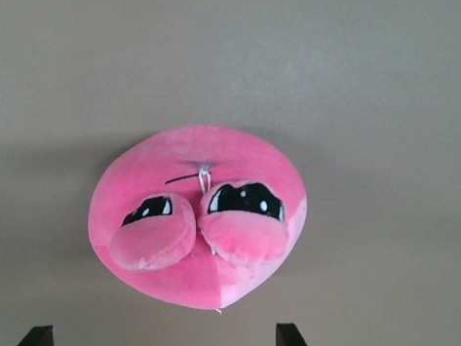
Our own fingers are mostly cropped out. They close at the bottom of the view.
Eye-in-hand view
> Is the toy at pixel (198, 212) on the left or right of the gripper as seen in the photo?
Right
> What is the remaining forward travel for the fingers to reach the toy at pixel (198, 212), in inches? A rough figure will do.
3 in
